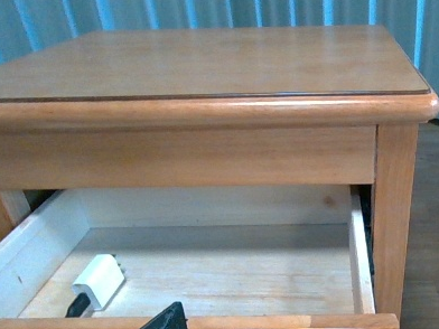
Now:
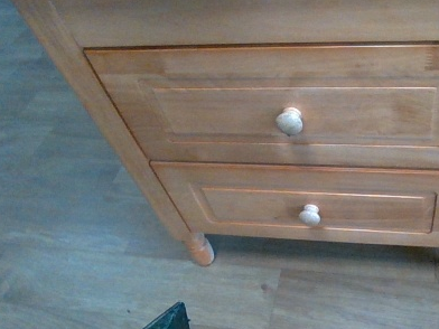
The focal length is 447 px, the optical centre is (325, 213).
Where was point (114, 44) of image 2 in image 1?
[33, 187]
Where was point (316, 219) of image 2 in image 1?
out of view
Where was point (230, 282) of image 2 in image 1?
out of view
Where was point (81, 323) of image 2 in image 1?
out of view
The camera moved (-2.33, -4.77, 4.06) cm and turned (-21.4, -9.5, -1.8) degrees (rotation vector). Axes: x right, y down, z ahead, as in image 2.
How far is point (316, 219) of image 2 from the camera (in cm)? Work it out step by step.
In image 1: out of view, so can't triangulate
Estimated depth ≈ 53.7 cm
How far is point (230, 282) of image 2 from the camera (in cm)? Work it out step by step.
In image 1: out of view, so can't triangulate
Estimated depth ≈ 70.5 cm
